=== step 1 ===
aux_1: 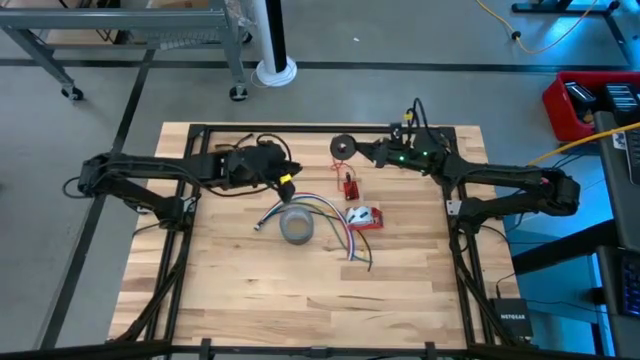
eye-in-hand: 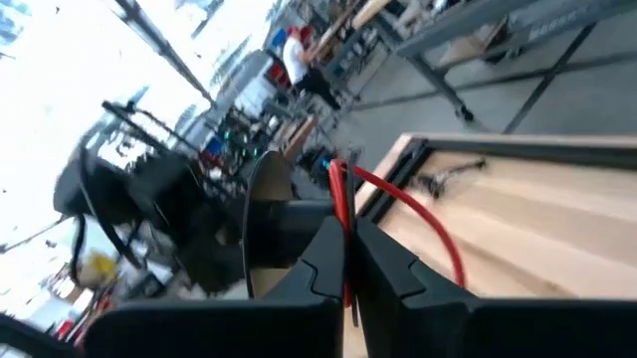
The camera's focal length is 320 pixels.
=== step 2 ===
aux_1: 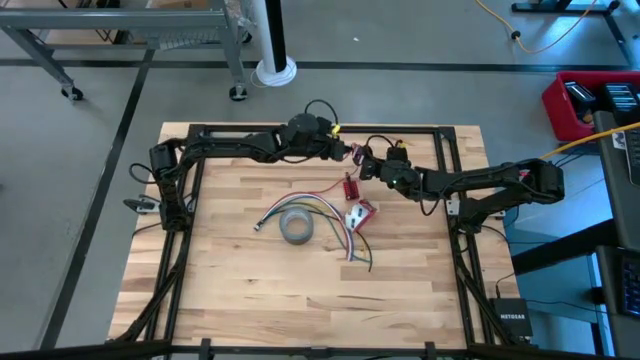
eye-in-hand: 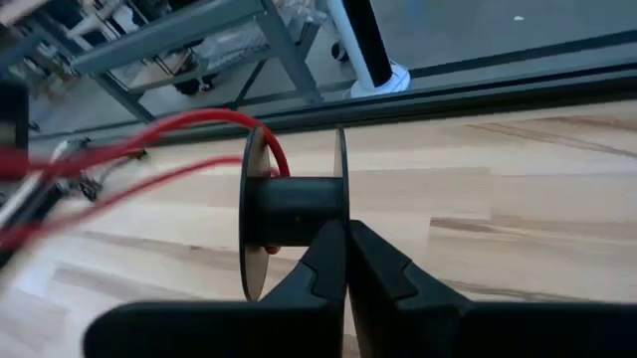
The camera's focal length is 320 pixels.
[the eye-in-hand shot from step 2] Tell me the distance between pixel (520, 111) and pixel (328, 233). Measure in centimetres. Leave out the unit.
23

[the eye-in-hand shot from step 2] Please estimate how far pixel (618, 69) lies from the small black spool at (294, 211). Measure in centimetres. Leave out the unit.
25

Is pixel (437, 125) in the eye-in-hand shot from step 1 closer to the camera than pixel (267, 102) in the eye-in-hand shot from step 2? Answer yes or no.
no

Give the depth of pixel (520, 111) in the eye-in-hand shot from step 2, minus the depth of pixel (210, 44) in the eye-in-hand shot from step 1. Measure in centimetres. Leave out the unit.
-450

